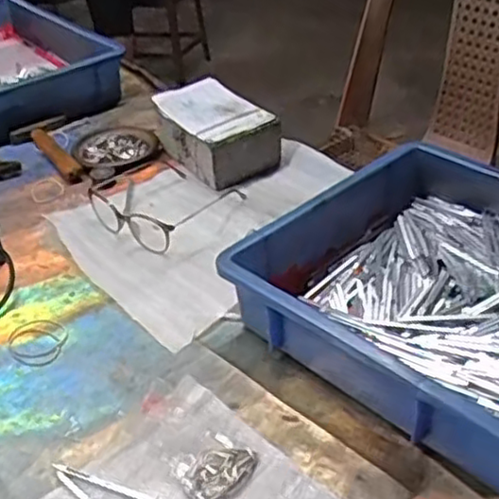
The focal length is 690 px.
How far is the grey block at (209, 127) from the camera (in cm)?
87.1
